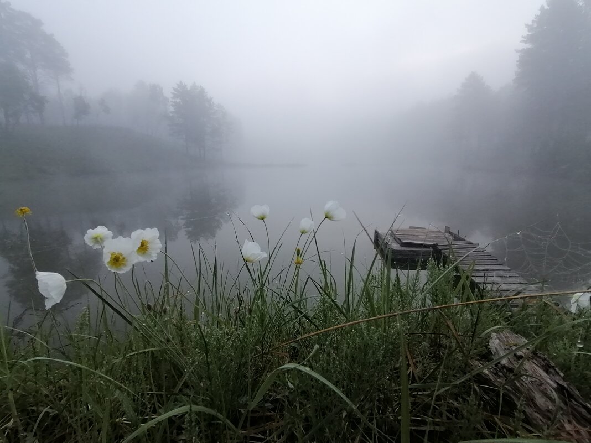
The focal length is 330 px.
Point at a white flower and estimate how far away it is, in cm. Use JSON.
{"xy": [51, 287], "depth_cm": 41.3}
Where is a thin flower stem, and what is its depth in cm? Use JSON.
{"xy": [29, 244], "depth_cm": 48.0}
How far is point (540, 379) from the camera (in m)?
0.369
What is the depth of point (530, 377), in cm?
37.5
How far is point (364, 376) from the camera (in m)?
0.358
